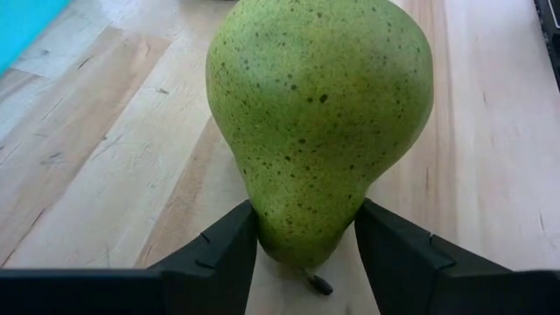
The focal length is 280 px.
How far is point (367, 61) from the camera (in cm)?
6.9
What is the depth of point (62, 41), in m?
0.164
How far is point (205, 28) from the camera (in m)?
0.177
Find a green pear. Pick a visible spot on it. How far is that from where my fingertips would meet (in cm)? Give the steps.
Where the fingertips would meet: pixel (308, 209), depth ≈ 11.0 cm
Green pear: pixel (319, 73), depth ≈ 6.8 cm
Forward = object depth - fingertip depth = 6.8 - 11.0 = -4.2 cm
Right of the fingertips ≈ -0.1 cm
Down from the fingertips ≈ -4.0 cm
Straight-line distance = sqrt(forward^2 + right^2 + down^2) = sqrt((-4.2)^2 + (-0.1)^2 + (-4.0)^2) = 5.8 cm
